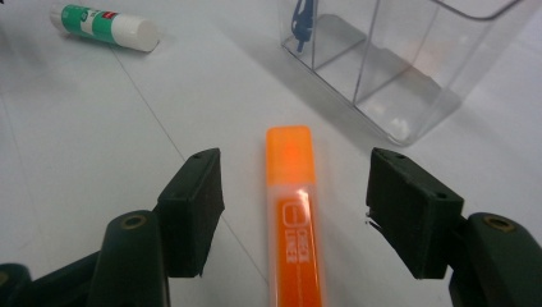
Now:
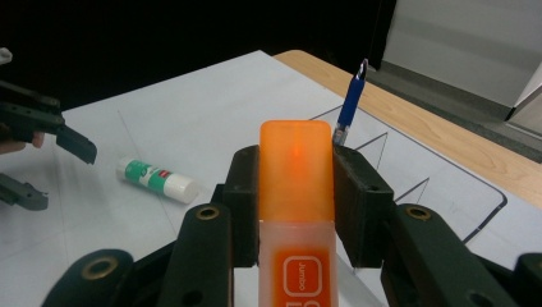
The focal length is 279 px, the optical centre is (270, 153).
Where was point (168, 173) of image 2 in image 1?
[113, 14]
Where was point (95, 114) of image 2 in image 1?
out of view
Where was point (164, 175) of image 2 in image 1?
[109, 17]
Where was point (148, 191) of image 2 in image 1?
[99, 43]
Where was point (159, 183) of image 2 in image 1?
[105, 28]
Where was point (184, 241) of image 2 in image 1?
on the gripper
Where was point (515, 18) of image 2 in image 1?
out of view
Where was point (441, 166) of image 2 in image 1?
out of view
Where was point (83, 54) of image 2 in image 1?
out of view
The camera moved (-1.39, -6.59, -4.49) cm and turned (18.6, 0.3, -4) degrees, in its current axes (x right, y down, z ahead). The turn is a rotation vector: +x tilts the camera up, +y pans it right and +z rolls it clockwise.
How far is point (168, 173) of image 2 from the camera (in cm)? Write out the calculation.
Match in image 1: (113, 14)
Lens distortion: small
Without the rotation = (113, 14) rotated by (-18.6, -0.3, 4) degrees = (133, 105)
Parallax in y = 105 - 173 = -68 px
Pixels from centre = 105 - 153 = -48 px
Depth = (focal length × move down - pixels from centre × move ahead) / parallax = (279 × (-6.59) - (-48) × (-4.49)) / (-68) = (-1838.61 - 215.52) / (-68) = -2054.13 / (-68) = 30.2 cm
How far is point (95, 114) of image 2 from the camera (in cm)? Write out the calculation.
Match in image 1: out of view, so can't triangulate
Estimated depth ≈ 42.8 cm
